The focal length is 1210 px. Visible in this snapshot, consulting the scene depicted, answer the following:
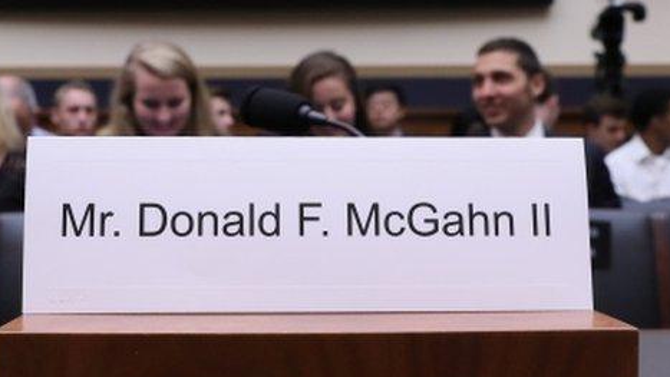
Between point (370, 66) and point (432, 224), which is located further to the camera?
point (370, 66)

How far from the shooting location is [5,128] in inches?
124

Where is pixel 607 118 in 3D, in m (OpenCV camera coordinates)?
(1.25, -0.33, 5.67)

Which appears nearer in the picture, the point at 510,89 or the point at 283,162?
the point at 283,162

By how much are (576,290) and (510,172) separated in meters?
0.09

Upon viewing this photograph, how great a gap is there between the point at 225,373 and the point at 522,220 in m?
0.25

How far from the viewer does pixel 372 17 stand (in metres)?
7.04

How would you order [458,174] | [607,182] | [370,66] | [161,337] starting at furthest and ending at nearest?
[370,66]
[607,182]
[458,174]
[161,337]

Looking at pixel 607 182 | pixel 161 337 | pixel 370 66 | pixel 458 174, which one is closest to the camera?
pixel 161 337

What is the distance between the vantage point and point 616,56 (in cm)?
613

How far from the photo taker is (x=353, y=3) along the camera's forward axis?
6927 mm

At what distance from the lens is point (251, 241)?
2.74ft

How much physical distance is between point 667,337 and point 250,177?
1.03 m

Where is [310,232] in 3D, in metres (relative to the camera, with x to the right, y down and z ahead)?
(-0.02, 0.03, 0.84)

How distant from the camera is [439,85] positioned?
23.4ft

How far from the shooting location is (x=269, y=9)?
6.97 metres

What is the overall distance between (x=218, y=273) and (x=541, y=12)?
256 inches

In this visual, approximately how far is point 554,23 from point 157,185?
21.4 feet

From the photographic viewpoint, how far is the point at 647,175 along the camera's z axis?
16.7ft

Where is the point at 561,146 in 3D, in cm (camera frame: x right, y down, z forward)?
(16, -3, 89)

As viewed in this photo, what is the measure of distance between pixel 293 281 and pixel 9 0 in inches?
248

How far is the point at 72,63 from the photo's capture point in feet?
22.7

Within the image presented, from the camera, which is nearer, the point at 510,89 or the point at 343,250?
the point at 343,250
